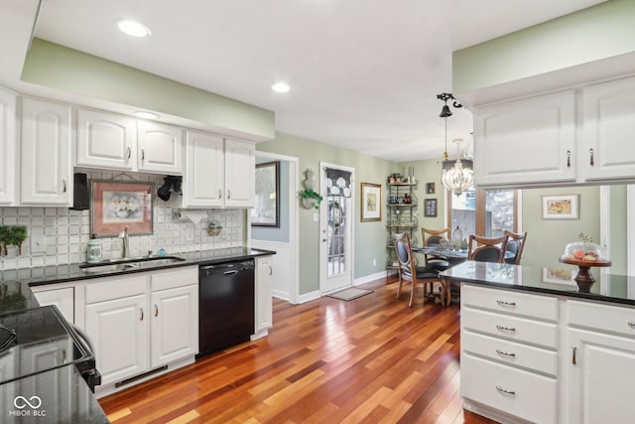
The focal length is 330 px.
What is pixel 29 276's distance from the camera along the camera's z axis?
2105 mm

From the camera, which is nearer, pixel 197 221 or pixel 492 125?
pixel 492 125

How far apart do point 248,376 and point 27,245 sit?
6.21 ft

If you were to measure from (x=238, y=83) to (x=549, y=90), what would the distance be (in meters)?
2.25

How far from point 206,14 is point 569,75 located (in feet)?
6.76

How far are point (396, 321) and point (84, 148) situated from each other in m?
3.49

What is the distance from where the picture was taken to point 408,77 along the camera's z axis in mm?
2613

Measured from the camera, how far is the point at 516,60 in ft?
6.29

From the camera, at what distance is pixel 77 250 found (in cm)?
258

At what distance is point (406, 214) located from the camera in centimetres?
659

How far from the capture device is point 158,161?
2770mm

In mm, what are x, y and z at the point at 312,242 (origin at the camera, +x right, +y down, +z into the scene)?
(-81, 458, 4844)

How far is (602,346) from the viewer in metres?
1.68

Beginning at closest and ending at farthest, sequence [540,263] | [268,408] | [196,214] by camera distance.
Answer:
[268,408], [196,214], [540,263]

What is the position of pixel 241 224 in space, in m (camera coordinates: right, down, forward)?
(-0.88, 0.15, 3.76)

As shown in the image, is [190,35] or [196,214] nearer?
[190,35]

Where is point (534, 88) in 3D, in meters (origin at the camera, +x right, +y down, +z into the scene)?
(1.35, -0.77, 2.03)

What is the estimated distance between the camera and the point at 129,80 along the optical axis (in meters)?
2.40

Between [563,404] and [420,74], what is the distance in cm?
234

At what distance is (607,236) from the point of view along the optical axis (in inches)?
139

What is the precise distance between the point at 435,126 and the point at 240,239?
8.97 feet

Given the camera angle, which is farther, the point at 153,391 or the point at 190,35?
the point at 153,391

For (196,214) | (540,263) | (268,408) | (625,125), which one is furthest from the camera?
(540,263)
